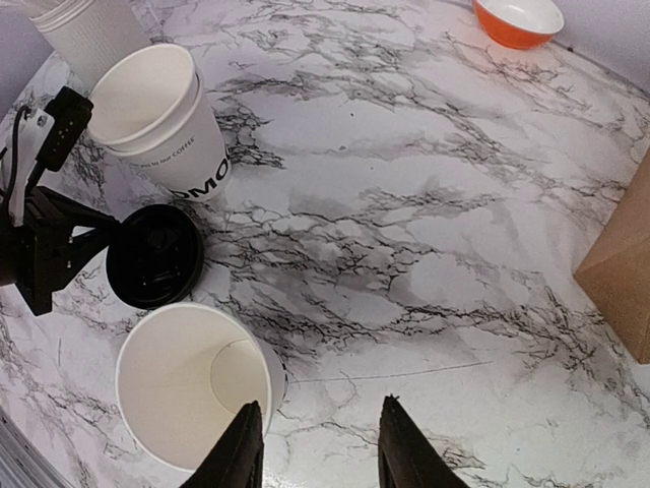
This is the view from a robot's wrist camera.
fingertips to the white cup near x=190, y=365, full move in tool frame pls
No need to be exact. Shift 9 centimeters to the left, 9 centimeters down and 10 centimeters forward.
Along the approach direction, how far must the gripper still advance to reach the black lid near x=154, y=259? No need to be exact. The black lid near x=154, y=259 is 18 centimeters ahead.
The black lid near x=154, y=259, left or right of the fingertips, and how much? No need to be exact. 14 centimeters to the left or so.
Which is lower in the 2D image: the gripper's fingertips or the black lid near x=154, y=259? In the 2D image, the gripper's fingertips appear lower than the black lid near x=154, y=259.
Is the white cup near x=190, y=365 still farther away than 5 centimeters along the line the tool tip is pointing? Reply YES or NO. YES.
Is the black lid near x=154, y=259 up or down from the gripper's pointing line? To aim directly at the black lid near x=154, y=259, the end effector must shift, in its own frame, down.
